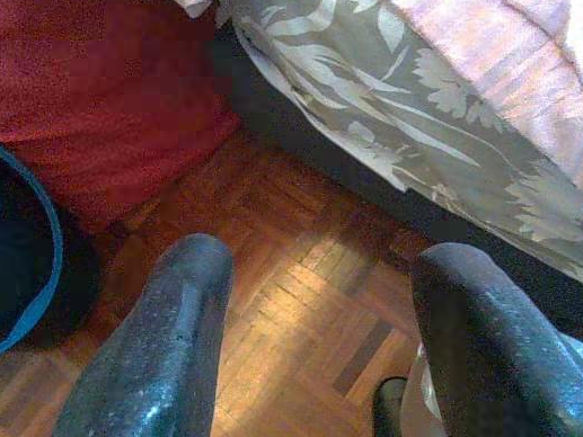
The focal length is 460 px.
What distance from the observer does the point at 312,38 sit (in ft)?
1.427

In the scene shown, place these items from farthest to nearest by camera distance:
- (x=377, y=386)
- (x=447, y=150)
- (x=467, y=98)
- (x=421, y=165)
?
1. (x=377, y=386)
2. (x=421, y=165)
3. (x=447, y=150)
4. (x=467, y=98)

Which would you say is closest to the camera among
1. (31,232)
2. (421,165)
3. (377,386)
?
(421,165)

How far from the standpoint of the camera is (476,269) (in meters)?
0.084

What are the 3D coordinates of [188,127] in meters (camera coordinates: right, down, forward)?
(-0.168, -0.147, 0.739)

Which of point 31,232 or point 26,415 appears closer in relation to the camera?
point 31,232

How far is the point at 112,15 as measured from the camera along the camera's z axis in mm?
556

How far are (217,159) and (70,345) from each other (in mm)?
402

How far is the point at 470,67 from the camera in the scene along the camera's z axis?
1.100 feet

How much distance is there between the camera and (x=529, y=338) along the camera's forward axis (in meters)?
0.065

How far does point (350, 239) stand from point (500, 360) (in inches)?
26.15

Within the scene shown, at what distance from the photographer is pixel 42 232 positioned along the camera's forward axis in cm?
58.5

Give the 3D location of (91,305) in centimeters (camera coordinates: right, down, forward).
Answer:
(-33.2, 14.5, 73.9)

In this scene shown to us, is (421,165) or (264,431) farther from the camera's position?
(264,431)

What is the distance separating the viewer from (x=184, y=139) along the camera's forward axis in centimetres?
74.7

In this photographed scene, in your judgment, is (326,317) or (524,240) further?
(326,317)

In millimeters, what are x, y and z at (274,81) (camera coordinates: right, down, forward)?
(-21, -161, 540)

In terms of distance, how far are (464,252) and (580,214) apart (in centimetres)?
35.6

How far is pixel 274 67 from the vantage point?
0.522 m

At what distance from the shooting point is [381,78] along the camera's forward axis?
413 millimetres

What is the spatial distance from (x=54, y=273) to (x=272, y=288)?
312 millimetres

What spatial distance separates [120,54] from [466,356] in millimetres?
620
